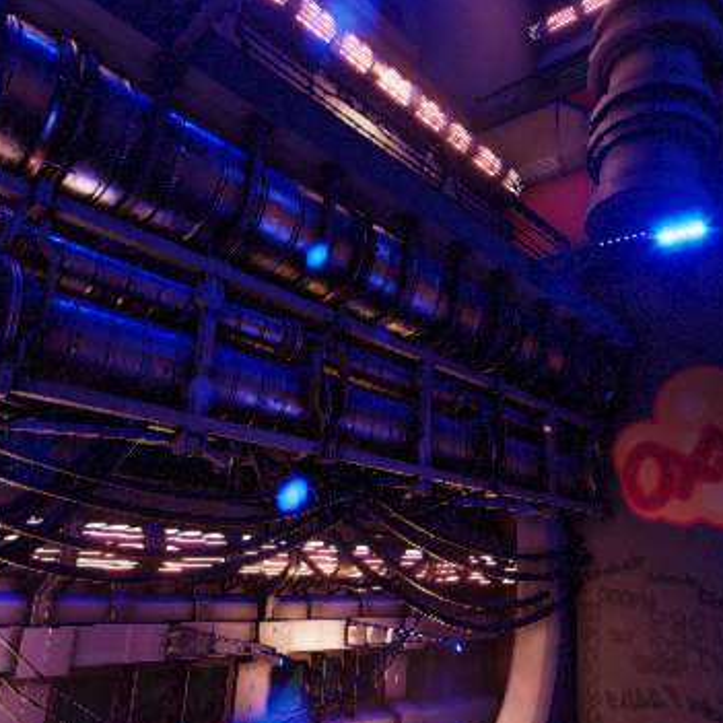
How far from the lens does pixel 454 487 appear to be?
46.9ft

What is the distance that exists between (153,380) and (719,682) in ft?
48.4

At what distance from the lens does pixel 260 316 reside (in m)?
10.9

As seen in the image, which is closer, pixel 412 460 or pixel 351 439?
pixel 351 439

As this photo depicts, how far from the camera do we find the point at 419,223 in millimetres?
11970

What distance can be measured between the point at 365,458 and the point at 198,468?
16.1 feet

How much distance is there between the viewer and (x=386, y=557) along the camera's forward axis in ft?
41.0

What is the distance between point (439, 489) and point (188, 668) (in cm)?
669

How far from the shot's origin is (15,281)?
23.2ft

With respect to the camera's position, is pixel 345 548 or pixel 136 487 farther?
pixel 345 548

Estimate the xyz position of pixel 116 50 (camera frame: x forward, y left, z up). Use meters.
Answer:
(8.02, 3.11, 3.91)

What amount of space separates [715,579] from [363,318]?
1104 cm

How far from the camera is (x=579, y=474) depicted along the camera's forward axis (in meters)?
17.5

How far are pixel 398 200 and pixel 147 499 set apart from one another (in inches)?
284

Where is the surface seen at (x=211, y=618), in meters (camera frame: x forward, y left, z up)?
(13.28, 3.13, -5.26)

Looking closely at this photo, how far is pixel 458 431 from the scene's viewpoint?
44.8 ft

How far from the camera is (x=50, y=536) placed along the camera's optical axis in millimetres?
7544

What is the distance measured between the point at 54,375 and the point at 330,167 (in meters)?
5.20

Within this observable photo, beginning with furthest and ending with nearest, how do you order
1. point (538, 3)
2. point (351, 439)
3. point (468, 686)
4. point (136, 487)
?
point (538, 3)
point (468, 686)
point (351, 439)
point (136, 487)

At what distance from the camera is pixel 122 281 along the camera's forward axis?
354 inches

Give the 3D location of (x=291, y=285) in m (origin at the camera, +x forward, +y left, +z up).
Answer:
(10.18, 1.13, 1.19)

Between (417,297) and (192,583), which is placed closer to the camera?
(417,297)

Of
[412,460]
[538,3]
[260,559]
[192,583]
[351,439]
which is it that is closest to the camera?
[260,559]
